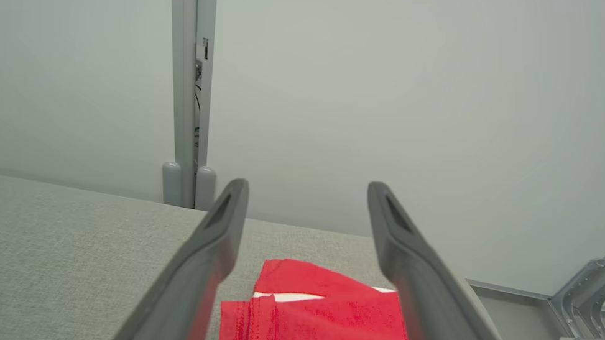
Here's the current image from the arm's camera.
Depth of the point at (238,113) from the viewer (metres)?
0.589 metres
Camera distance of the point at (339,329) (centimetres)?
21.4 centimetres
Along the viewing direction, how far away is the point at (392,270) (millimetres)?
81 millimetres
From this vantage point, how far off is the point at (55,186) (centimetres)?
38.5 centimetres
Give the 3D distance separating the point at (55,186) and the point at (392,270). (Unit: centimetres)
45.4 centimetres
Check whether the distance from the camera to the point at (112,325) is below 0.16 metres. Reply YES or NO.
NO
